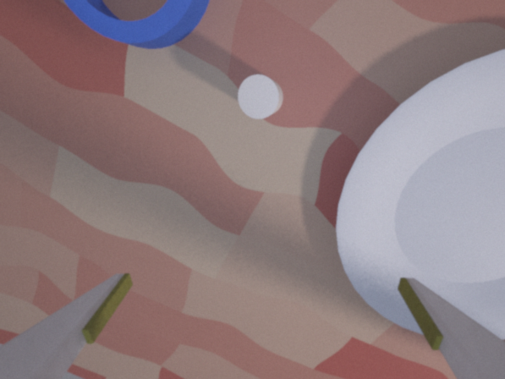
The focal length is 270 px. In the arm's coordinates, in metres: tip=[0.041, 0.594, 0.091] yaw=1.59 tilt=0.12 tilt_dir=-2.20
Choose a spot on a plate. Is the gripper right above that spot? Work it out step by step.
Plate: pixel (454, 197)
Spot straight below the gripper: (284, 179)
Gap right in the image ≈ 0.132 m
Gap up in the image ≈ -0.009 m
Image right, in the arm's axes = (cos(yaw), sin(yaw)) = (cos(1.59), sin(1.59)) = (-0.019, 1.000)
Image up, in the arm's axes = (-sin(yaw), cos(yaw)) = (-1.000, -0.019)
Move = gap right · image right + gap up · image up = 0.132 · (-0.019, 1.000) + (-0.009) · (-1.000, -0.019) = (0.006, 0.132) m
New position = tip + move = (0.041, 0.594) + (0.006, 0.132) = (0.047, 0.726) m
Distance to move = √(0.006² + 0.132²) = 0.132 m
Lined up (within 0.02 m)? 0.132 ≥ 0.02, so no
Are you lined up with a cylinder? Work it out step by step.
Cylinder: pixel (260, 96)
Spot straight below the gripper: (284, 179)
Gap right in the image ≈ -0.015 m
Gap up in the image ≈ 0.063 m
Image right, in the arm's axes = (cos(yaw), sin(yaw)) = (cos(1.59), sin(1.59)) = (-0.019, 1.000)
Image up, in the arm's axes = (-sin(yaw), cos(yaw)) = (-1.000, -0.019)
Move = gap right · image right + gap up · image up = -0.015 · (-0.019, 1.000) + 0.063 · (-1.000, -0.019) = (-0.063, -0.016) m
New position = tip + move = (0.041, 0.594) + (-0.063, -0.016) = (-0.022, 0.578) m
Distance to move = √((-0.063)² + (-0.016)²) = 0.065 m
Lined up (within 0.02 m)? 0.065 ≥ 0.02, so no
